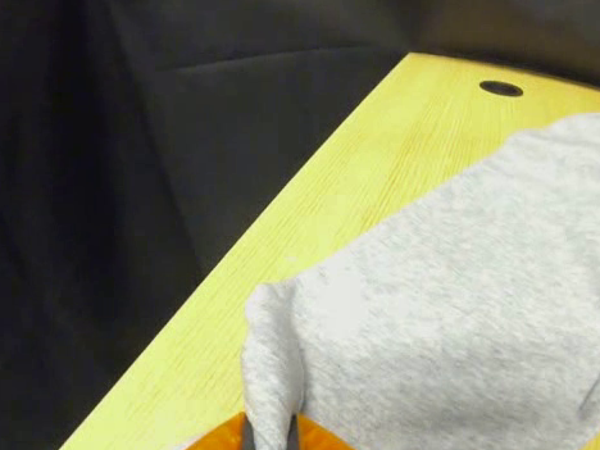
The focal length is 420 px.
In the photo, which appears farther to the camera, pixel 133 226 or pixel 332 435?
pixel 133 226

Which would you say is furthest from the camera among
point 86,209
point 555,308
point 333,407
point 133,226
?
point 133,226

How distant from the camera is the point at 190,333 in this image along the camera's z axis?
17.8 centimetres

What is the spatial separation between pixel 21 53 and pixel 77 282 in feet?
0.99

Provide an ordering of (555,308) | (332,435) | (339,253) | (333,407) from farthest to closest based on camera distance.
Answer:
1. (339,253)
2. (555,308)
3. (333,407)
4. (332,435)

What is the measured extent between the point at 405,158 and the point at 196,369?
8.56 inches

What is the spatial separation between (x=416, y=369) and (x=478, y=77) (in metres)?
0.43

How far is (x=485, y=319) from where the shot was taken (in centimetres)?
16.2

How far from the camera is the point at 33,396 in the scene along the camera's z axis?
35.4cm

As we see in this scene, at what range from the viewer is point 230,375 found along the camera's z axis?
0.16m

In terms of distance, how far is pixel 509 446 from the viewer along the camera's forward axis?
0.11 metres

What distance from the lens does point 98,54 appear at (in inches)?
16.64

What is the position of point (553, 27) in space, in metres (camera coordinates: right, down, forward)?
(0.336, -0.302, 0.407)

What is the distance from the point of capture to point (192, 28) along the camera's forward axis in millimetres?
470

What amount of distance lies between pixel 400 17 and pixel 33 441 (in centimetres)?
77.4

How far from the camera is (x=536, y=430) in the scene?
116 millimetres

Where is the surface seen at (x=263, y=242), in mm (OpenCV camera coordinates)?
(-20, 11, 228)

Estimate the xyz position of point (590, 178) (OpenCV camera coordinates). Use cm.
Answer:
(21.4, -4.3, 24.6)

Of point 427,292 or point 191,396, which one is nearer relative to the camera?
point 191,396

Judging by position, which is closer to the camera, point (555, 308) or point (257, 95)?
point (555, 308)

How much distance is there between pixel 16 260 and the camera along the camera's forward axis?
0.34 m

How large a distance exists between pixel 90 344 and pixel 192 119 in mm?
373

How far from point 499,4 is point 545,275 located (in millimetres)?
450
